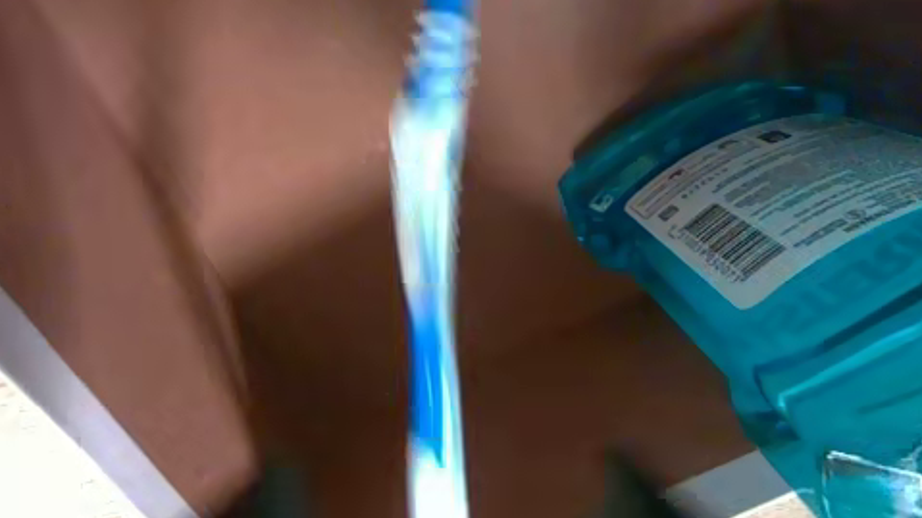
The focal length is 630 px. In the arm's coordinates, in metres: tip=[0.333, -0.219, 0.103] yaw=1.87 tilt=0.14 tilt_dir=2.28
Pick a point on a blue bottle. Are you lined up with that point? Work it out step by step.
Blue bottle: pixel (842, 247)
Going straight down, the gripper lands at: (400, 229)
Gap right in the picture ≈ 0.074 m
Gap up in the picture ≈ 0.029 m, ignoring height (the point only appears below the landing spot because of the viewpoint)
Picture right, in the arm's axes = (cos(yaw), sin(yaw)) = (cos(1.87), sin(1.87)) = (-0.295, 0.956)
Picture up, in the arm's axes = (-sin(yaw), cos(yaw)) = (-0.956, -0.295)
Move = gap right * picture right + gap up * picture up = 0.074 * (-0.295, 0.956) + 0.029 * (-0.956, -0.295) = (-0.050, 0.062) m
New position = tip + move = (0.333, -0.219) + (-0.050, 0.062) = (0.283, -0.157) m
Length of the move = sqrt((-0.050)^2 + 0.062^2) = 0.080 m
Lined up (within 0.02 m)? 0.080 >= 0.02, so no
